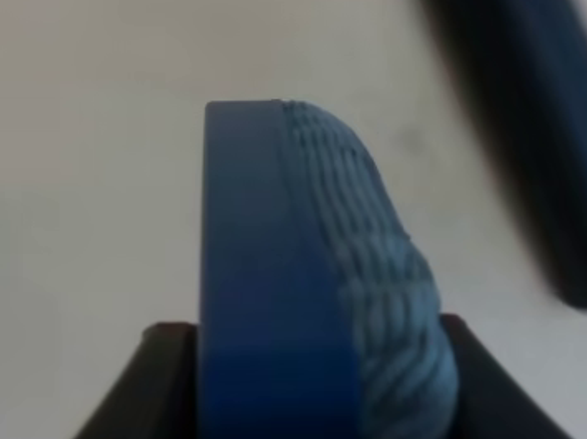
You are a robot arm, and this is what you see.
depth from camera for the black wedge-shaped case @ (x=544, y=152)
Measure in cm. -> 40.2 cm
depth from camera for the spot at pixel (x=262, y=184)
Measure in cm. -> 11.9 cm
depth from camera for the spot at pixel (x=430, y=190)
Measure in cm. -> 39.1 cm
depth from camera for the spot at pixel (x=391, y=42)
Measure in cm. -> 37.5 cm
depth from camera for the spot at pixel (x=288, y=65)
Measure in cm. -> 34.4 cm
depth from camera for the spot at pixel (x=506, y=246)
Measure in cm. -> 42.1 cm
